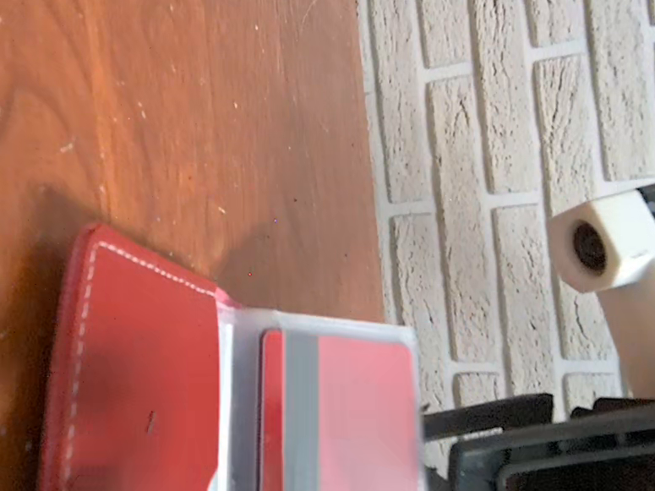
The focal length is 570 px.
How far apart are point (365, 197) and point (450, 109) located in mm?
149

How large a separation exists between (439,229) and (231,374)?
460 mm

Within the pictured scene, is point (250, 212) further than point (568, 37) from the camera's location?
No

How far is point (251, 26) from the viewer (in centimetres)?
21.7

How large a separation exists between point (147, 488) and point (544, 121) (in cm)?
53.2

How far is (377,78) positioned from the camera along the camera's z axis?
1.924 ft

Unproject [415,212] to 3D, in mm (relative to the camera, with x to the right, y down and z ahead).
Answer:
(81, -32, 592)

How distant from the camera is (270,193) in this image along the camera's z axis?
0.23 m

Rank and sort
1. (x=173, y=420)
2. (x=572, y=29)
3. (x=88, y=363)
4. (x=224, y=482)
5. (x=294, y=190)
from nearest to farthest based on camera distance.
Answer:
1. (x=88, y=363)
2. (x=173, y=420)
3. (x=224, y=482)
4. (x=294, y=190)
5. (x=572, y=29)

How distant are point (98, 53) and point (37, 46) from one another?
0.02 metres

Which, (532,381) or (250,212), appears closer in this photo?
(250,212)

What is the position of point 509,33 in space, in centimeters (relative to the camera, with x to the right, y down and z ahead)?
(16.4, -18.7, 56.1)

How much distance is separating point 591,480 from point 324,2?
11.59 inches

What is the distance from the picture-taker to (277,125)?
9.61 inches

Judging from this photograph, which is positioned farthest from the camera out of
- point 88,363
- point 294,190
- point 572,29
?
point 572,29

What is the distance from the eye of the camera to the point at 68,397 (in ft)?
0.28

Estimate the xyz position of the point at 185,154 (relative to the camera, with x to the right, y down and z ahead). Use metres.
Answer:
(-0.040, -0.024, 0.152)

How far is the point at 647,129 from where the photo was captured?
0.55 m

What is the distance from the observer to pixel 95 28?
0.11 metres

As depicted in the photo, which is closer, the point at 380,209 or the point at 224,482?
the point at 224,482

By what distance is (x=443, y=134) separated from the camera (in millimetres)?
580

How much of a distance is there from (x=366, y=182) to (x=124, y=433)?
413 millimetres

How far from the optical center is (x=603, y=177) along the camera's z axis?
0.56 meters
